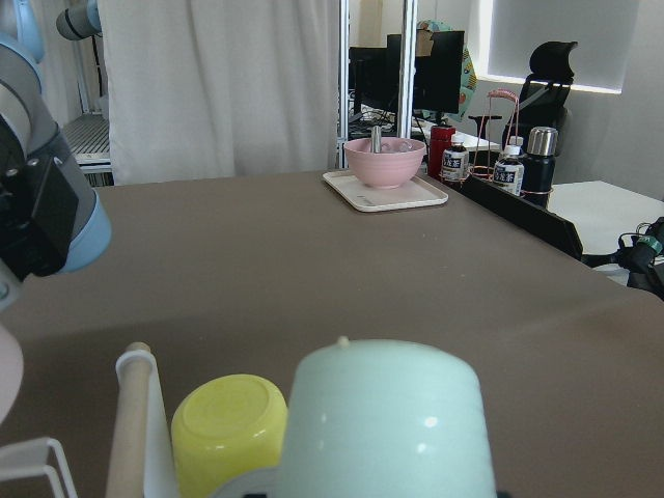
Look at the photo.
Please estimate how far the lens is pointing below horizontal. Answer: 24 degrees
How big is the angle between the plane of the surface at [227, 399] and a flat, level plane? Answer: 2 degrees
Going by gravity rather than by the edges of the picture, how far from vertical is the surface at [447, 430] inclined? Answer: 56 degrees
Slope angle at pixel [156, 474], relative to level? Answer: 88 degrees
